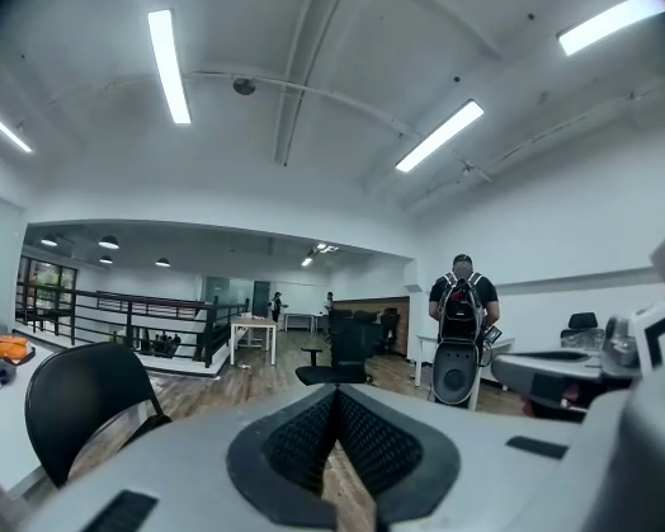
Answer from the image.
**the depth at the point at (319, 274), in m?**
~5.414 metres

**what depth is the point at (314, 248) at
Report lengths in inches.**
~212.4 inches

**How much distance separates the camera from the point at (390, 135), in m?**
~2.459 metres

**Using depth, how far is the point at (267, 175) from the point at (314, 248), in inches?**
~104.1 inches

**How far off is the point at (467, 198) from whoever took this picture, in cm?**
~289.8 centimetres

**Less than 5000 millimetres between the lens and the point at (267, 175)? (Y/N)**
Y

